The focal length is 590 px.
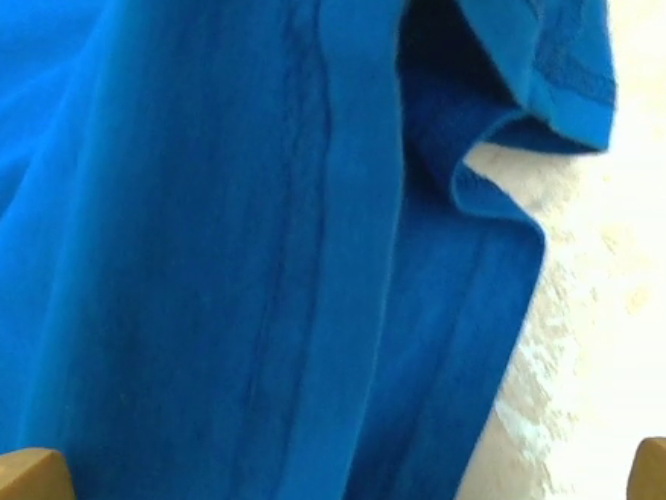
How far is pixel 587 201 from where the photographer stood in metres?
0.17

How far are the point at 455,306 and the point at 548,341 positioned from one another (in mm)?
27

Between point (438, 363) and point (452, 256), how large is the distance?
0.099 ft

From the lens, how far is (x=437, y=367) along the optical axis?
6.27 inches

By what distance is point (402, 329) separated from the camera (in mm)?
163

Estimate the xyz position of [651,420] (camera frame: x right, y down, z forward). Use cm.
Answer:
(8.4, 4.5, 15.3)

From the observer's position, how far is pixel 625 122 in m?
0.17

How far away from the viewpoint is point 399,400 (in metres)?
0.16

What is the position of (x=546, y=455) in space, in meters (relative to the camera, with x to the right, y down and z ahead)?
(0.056, 0.054, 0.154)

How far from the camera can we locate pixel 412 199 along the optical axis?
16.9cm

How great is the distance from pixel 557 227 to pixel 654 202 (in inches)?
1.12

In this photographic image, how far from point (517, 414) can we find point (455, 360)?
0.072ft

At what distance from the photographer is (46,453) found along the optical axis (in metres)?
0.09

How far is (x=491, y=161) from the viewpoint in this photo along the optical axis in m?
0.18

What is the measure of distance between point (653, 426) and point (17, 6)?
0.24 metres

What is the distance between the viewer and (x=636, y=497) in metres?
0.09

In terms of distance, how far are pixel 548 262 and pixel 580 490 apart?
6.1cm

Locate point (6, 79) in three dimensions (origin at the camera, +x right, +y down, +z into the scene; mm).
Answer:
(-111, -58, 201)
